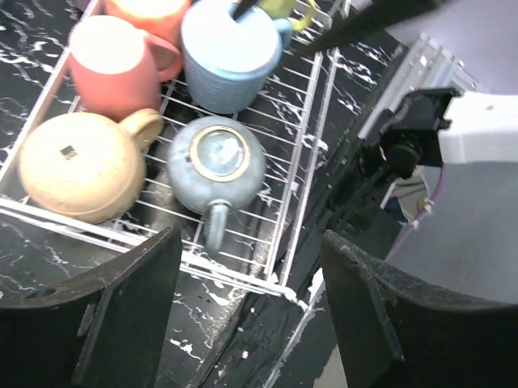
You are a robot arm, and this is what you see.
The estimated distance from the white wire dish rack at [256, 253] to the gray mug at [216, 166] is 163 mm.
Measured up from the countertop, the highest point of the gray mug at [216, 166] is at 133 mm.
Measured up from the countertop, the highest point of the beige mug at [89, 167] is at 135 mm.
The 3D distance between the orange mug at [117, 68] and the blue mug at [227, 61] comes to 102 mm.
